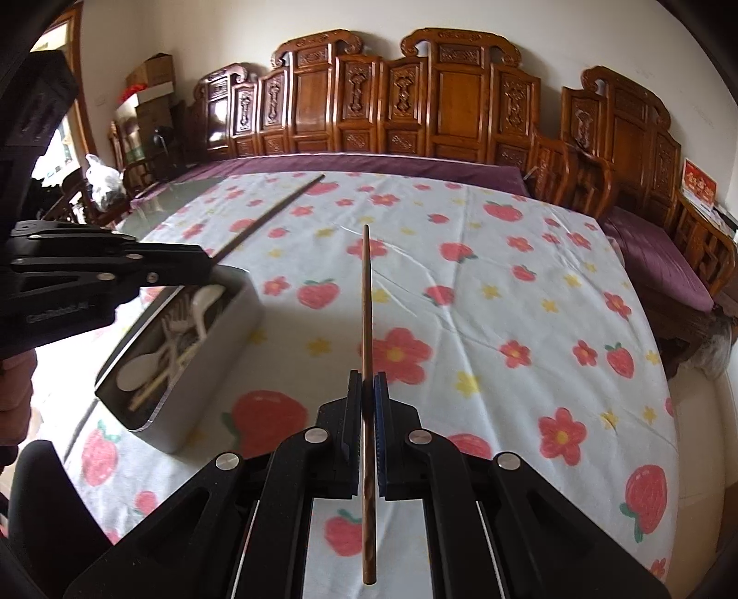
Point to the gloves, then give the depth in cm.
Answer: not visible
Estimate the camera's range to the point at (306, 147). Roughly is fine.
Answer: 125 cm
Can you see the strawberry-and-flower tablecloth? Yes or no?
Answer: yes
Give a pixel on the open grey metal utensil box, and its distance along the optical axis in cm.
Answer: (231, 318), 25 cm
